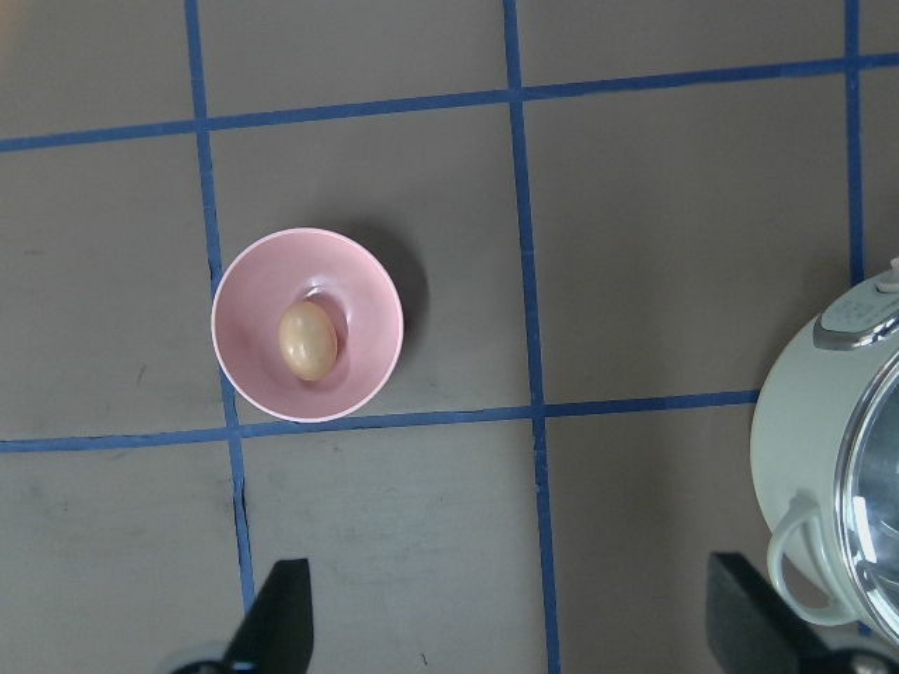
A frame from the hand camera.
**Question:** How close are the fingertips to the egg at 306,337, distance-wise?
**Answer:** 13.4 inches

**Question:** what correction lines the end effector up with the pink bowl at 316,266? horizontal and vertical
**Answer:** left: 4.5 inches, then up: 3.0 inches

**Question:** How far is the pot at 825,421 beyond where the jaws currently end, along the gripper axis?
**Answer:** 8.9 inches

**Question:** How far should the end effector advance along its axis to be level with the pink bowl at 316,266?
**Answer:** 13.2 inches

